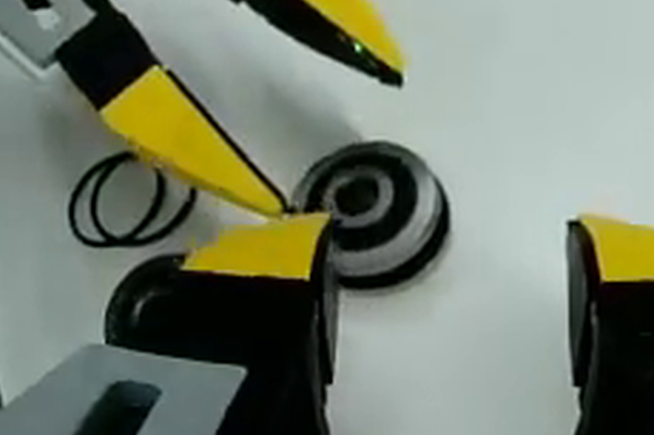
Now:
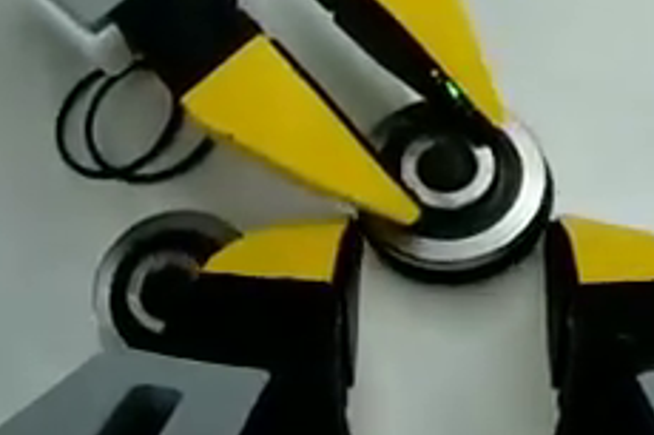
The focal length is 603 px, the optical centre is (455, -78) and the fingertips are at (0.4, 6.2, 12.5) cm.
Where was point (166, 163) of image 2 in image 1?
[159, 225]
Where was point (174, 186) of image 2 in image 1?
[167, 241]
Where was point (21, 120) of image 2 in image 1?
[36, 209]
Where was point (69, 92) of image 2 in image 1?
[77, 183]
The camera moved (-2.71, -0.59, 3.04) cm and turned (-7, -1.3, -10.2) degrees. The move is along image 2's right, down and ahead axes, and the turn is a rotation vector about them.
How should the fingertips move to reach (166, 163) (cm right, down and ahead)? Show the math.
Match in image 1: (159, 225)
Lens distortion: too large to triangulate
Depth ~ 13.8 cm
Right of the camera ~ -7.7 cm
Down from the camera ~ 6.4 cm
Offset = (right, down, depth) - fingertips = (-7.7, 6.4, 13.8) - (0.4, 6.2, 12.5) = (-8.1, 0.2, 1.3) cm
Would closing now pinch that exact spot? no
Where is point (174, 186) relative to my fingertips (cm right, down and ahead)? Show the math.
Match in image 1: (167, 241)
Lens distortion: too large to triangulate
Depth ~ 13.3 cm
Right of the camera ~ -7.2 cm
Down from the camera ~ 6.8 cm
Offset = (right, down, depth) - fingertips = (-7.2, 6.8, 13.3) - (0.4, 6.2, 12.5) = (-7.6, 0.6, 0.8) cm
Would closing now pinch that exact spot? no
